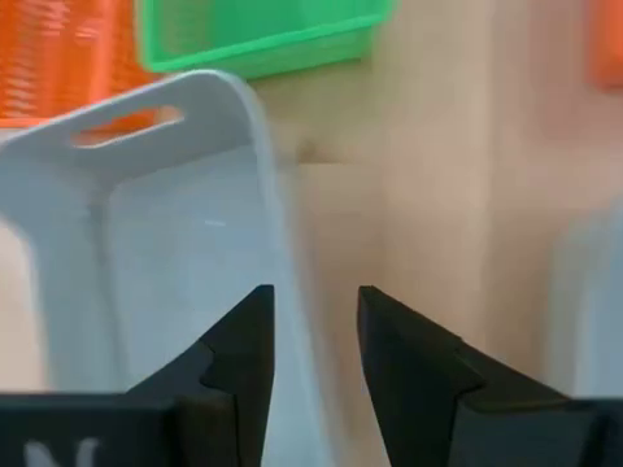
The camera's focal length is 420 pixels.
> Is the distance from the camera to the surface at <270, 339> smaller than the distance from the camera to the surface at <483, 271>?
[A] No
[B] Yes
B
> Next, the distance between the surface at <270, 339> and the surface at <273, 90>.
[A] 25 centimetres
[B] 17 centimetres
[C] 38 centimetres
B
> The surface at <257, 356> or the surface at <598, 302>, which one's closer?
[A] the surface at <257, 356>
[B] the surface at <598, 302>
A
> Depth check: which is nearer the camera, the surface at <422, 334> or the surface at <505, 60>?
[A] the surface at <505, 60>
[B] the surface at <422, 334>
B
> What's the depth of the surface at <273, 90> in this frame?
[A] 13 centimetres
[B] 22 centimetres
B
